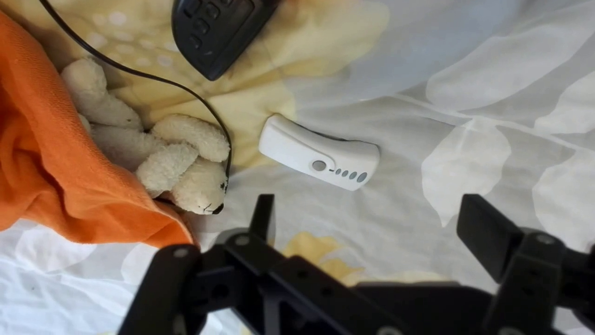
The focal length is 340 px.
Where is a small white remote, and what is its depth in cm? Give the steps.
Pixel: (337, 161)
Endpoints: (261, 136), (374, 171)
Span in the image = sqrt((374 - 261)^2 + (171 - 136)^2) = 118 px
Actual span ≈ 13.0 cm
Distance = focal length * actual span / span in the image = 340 * 13.0 / 118 = 37.5 cm
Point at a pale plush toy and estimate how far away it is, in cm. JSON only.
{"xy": [174, 155], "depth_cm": 32.4}
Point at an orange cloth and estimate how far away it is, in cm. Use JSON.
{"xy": [67, 191], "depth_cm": 35.2}
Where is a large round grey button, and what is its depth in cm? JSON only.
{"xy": [319, 165], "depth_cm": 36.6}
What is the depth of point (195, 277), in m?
0.10
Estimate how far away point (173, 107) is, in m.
0.34
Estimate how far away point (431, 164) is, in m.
0.39
